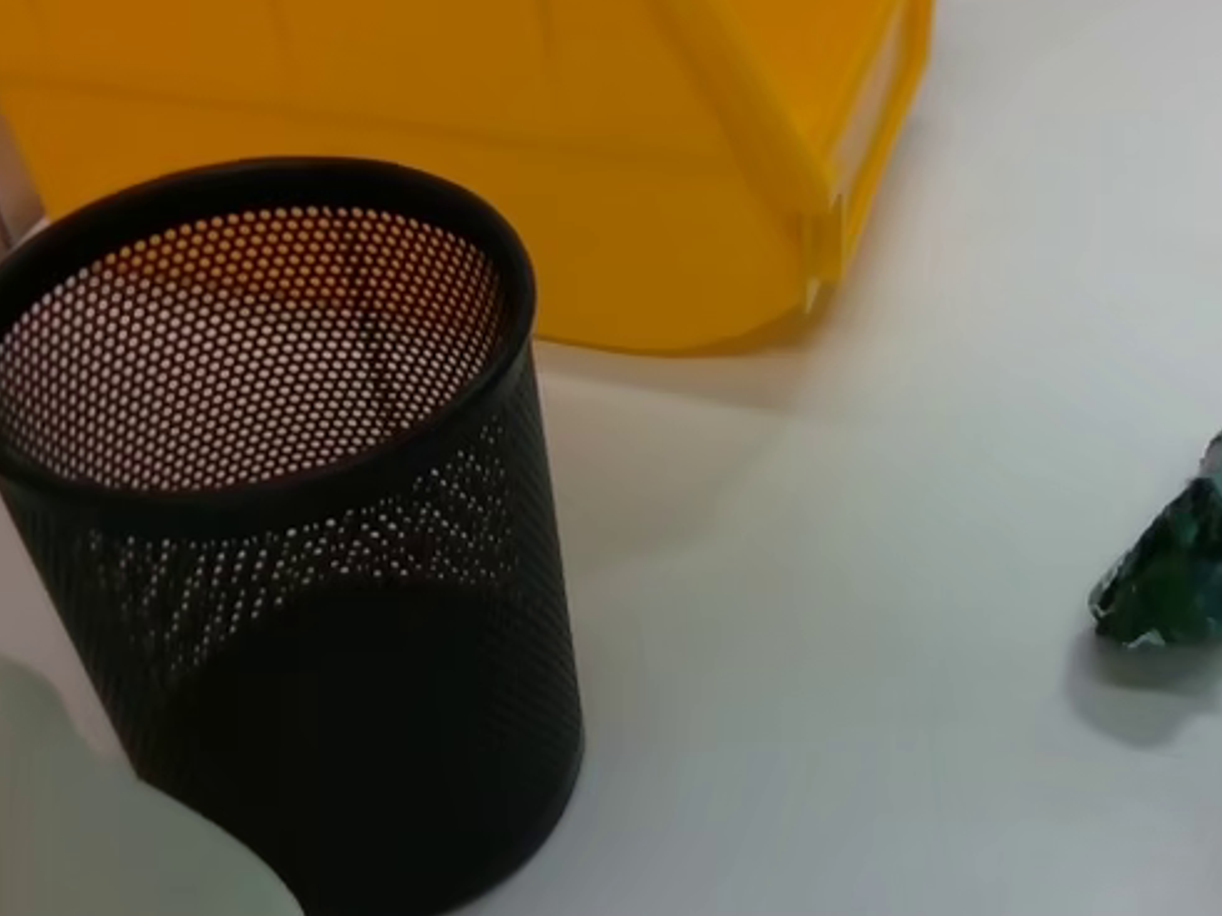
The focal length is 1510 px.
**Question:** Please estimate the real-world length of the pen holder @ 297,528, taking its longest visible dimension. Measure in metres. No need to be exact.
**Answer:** roughly 0.13 m

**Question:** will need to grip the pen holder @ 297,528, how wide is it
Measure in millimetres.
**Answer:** roughly 76 mm

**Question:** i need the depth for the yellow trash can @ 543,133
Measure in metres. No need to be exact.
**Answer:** roughly 0.33 m

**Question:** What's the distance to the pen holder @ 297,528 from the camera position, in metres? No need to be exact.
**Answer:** roughly 0.20 m

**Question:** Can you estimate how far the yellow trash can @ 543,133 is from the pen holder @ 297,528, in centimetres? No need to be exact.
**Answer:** roughly 16 cm

